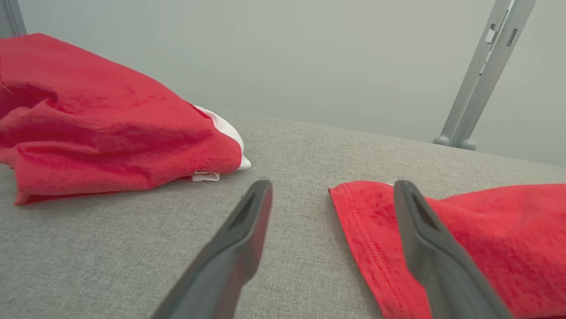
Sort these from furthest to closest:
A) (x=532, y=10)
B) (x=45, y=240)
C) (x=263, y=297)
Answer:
(x=532, y=10) > (x=45, y=240) > (x=263, y=297)

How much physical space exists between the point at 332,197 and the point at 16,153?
0.704ft

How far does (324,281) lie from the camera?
0.649 feet

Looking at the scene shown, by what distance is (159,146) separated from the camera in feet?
0.801

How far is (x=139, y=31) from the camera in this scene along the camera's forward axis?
67.7 centimetres

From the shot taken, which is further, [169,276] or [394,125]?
[394,125]

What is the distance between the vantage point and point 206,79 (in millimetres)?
715

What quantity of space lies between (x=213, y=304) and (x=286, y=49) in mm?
643

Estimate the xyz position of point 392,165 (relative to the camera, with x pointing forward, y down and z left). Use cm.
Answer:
(32.8, 0.6, -12.1)

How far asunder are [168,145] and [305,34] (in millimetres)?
475

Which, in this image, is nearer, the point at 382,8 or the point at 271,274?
the point at 271,274

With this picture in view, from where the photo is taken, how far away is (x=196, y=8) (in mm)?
637

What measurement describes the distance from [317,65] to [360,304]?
1.837 feet

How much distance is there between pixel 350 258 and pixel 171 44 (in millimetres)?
629

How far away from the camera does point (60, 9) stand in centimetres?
67.7

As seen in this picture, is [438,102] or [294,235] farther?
[438,102]

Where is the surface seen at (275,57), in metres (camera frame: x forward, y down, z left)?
(0.665, -0.215, 0.013)

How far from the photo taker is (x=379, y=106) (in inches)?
27.06

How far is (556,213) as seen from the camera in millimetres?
146

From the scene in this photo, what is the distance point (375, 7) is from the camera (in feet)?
1.917

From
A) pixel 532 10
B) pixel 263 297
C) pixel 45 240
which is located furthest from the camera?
pixel 532 10

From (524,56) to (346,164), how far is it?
0.560 m

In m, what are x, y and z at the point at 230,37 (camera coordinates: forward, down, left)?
(0.658, -0.251, 0.106)
